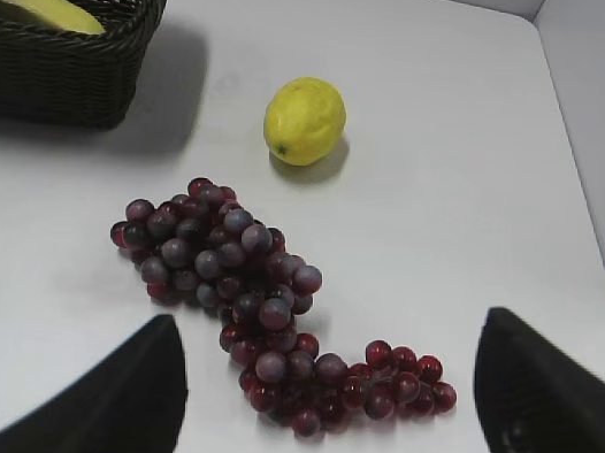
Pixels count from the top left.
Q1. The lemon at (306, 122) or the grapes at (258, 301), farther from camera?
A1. That's the lemon.

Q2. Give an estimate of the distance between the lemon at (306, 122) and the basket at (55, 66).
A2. Roughly 6.4 inches.

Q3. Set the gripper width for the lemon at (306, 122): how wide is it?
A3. That'd be about 2.3 inches.

